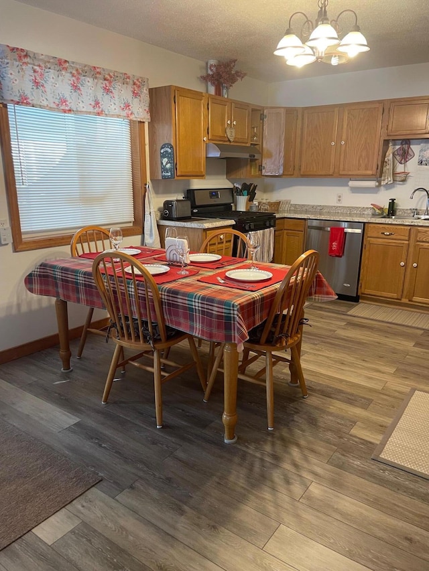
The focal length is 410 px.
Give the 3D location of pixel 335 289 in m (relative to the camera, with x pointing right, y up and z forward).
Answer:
(1.42, -0.05, 4.86)

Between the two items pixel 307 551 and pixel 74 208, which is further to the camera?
pixel 74 208

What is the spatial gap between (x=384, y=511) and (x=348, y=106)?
432 centimetres

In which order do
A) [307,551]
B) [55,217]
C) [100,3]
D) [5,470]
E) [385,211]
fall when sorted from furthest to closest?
[385,211]
[55,217]
[100,3]
[5,470]
[307,551]

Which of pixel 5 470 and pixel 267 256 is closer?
pixel 5 470

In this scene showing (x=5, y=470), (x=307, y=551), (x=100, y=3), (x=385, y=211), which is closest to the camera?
(x=307, y=551)

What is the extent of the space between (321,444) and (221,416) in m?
0.59

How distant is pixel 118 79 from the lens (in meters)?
3.60

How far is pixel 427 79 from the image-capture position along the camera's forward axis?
178 inches

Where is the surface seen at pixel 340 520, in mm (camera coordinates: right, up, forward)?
(525, -977, 1721)

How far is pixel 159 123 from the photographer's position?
156 inches

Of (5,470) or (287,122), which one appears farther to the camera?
(287,122)

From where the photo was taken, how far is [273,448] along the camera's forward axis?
2172 millimetres

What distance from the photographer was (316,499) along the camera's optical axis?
72.2 inches

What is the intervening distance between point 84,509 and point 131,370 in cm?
133

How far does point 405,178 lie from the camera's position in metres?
4.79

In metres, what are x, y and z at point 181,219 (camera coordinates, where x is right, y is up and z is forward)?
(-0.34, 0.68, 4.30)

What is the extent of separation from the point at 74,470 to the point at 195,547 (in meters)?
0.74

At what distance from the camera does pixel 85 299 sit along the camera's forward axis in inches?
102

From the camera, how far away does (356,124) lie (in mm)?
4730

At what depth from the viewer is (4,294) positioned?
10.1 ft

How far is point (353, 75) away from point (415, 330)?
3.12 meters

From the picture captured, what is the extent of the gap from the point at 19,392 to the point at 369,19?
374cm
